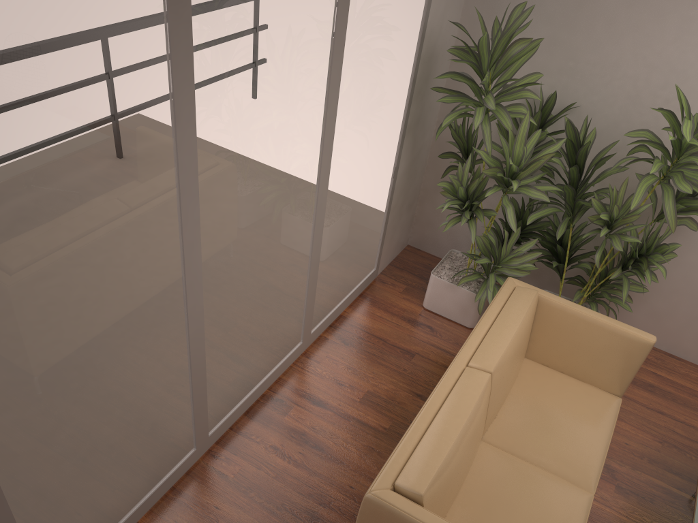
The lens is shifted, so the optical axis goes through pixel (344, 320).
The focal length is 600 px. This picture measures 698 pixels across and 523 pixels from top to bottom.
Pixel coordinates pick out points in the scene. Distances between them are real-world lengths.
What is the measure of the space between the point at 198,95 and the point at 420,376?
2421mm

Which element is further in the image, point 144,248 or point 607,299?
point 607,299

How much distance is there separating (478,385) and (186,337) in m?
1.33

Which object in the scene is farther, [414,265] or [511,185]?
[414,265]

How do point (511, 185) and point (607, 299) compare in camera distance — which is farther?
point (607, 299)

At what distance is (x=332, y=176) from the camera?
10.6 feet

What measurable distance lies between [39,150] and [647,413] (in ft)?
12.4

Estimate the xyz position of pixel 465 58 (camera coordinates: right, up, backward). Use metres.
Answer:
(0.69, 1.50, -3.45)

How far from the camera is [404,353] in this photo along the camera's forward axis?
408 cm

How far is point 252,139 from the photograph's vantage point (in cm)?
243

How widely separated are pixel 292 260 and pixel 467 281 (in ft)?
4.63

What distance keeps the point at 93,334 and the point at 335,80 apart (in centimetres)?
160

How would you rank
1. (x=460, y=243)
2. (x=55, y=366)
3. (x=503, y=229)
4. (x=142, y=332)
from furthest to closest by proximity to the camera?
(x=460, y=243)
(x=503, y=229)
(x=142, y=332)
(x=55, y=366)

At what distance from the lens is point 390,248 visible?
4.73 m

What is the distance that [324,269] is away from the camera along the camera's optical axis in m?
3.68

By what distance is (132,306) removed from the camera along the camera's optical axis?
7.24 ft

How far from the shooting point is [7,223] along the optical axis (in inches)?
63.1

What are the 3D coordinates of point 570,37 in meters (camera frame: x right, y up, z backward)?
(1.38, 1.73, -3.68)

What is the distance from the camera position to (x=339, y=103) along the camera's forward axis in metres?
2.96

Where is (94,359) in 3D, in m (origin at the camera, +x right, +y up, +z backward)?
(-0.89, -0.14, -2.14)

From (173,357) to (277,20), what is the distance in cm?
142

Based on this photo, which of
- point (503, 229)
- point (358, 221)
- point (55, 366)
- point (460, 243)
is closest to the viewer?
point (55, 366)

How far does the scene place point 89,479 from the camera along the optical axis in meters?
2.43
